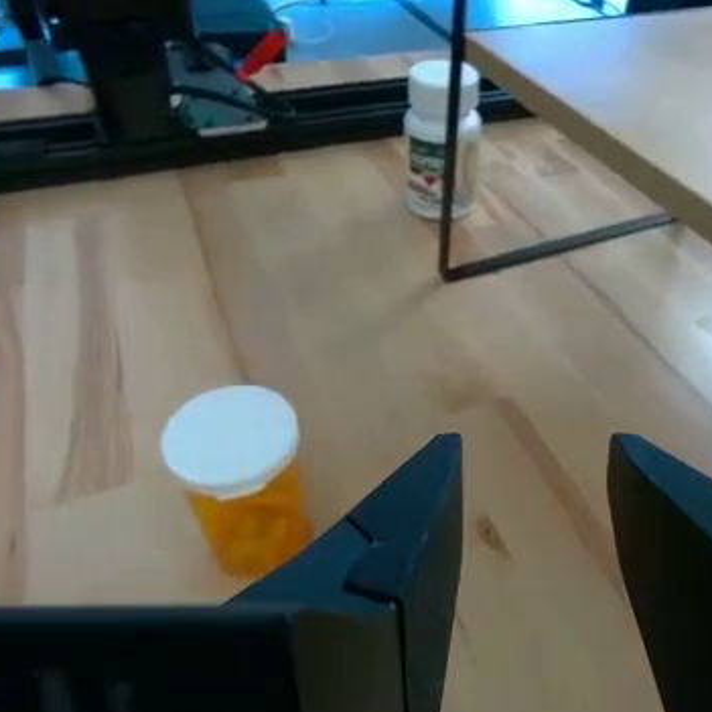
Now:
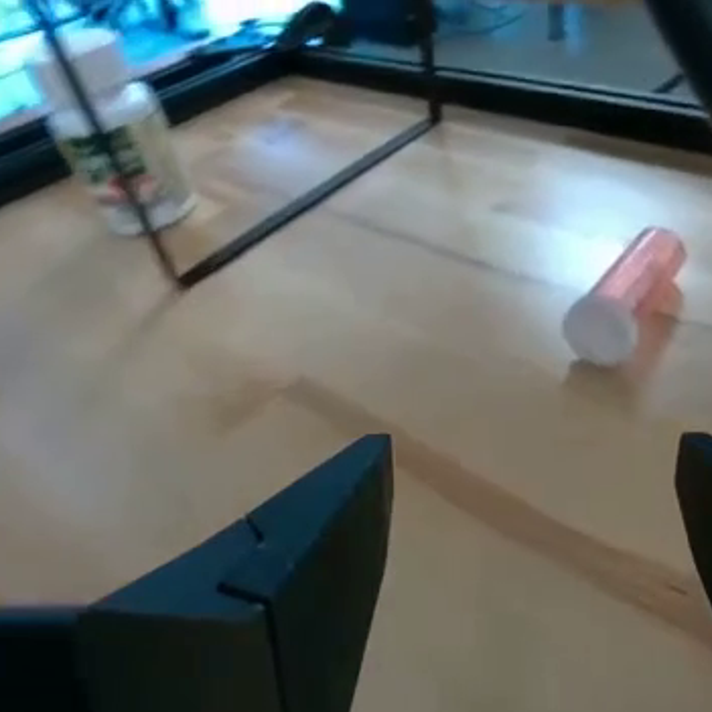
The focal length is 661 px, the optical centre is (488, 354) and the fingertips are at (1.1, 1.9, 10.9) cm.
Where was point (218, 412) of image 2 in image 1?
[446, 397]
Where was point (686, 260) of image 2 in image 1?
out of view
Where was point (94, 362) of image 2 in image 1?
[372, 315]
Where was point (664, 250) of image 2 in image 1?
out of view
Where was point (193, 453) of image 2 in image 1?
[423, 421]
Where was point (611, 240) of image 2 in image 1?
out of view
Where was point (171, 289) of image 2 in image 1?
[438, 278]
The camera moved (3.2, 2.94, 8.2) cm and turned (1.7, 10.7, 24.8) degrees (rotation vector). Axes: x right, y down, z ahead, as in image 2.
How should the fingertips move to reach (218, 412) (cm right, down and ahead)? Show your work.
Match in image 1: (446, 397)
Lens distortion: small
Without the rotation = (446, 397) rotated by (-1.7, -10.7, -24.8) degrees = (350, 459)
Parallax in x = 350 − 218 = 132 px
Pixels from centre = 350 − 488 = -138 px
Depth = (focal length × move right − pixels from centre × move ahead) ÷ parallax = (661 × 3.2 − (-138) × 8.2) ÷ 132 = (2115.2 − (-1131.6)) ÷ 132 = 3246.8 ÷ 132 = 24.6 cm
Right of the camera = (x − centre x) × depth ÷ focal length = (218 − 488) × 24.6 ÷ 661 = -10.0 cm
Down from the camera = (y − centre y) × depth ÷ focal length = (412 − 354) × 24.6 ÷ 661 = 2.2 cm
Offset = (right, down, depth) − fingertips = (-10.0, 2.2, 24.6) − (1.1, 1.9, 10.9) = (-11.1, 0.3, 13.7) cm
Between the fingers? no
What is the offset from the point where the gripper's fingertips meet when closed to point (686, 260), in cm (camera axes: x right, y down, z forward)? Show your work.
Match in image 1: out of view, so can't triangulate
Depth ≈ 27.3 cm
Right of the camera = (x − centre x) × depth ÷ focal length = (686 − 488) × 27.3 ÷ 661 = 8.2 cm
Down from the camera = (y − centre y) × depth ÷ focal length = (260 − 354) × 27.3 ÷ 661 = -3.9 cm
Offset = (right, down, depth) − fingertips = (8.2, -3.9, 27.3) − (1.1, 1.9, 10.9) = (7.1, -5.8, 16.4) cm
Between the fingers? no
